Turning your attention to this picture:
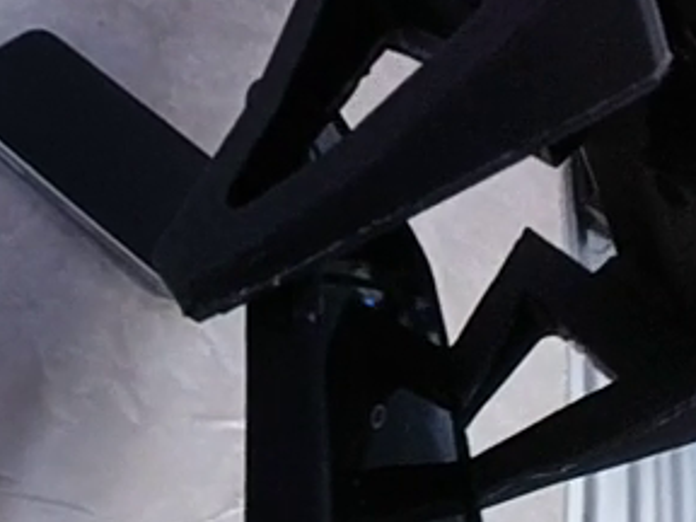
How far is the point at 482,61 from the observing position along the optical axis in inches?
4.20

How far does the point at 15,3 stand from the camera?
0.393 metres

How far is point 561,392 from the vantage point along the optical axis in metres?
0.420

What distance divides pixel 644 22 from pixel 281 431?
0.071 m

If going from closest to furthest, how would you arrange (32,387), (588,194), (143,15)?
(32,387)
(143,15)
(588,194)

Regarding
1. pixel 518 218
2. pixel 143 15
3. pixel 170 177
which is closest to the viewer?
pixel 170 177

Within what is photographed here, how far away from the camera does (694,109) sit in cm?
13.7

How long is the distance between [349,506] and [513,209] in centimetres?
38.4

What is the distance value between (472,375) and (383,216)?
0.085 metres

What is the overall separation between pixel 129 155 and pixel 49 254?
0.061m

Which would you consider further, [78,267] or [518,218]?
[518,218]

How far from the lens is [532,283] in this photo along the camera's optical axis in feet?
0.651

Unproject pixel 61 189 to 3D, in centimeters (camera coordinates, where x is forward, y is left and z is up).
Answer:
(33.8, 11.8, 2.9)

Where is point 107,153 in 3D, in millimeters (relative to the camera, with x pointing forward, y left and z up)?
(359, 104, 47)

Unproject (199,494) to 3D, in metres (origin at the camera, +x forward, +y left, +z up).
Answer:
(0.305, 0.053, -0.087)

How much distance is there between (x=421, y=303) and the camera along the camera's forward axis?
176mm

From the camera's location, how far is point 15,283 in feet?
1.031

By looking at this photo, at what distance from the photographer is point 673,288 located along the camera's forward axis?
174 millimetres

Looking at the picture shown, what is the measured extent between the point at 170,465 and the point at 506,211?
0.251 metres

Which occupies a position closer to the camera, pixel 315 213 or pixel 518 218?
pixel 315 213

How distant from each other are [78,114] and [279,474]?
0.967 feet

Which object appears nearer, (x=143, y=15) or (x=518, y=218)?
(x=143, y=15)

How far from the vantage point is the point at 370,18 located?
140 mm
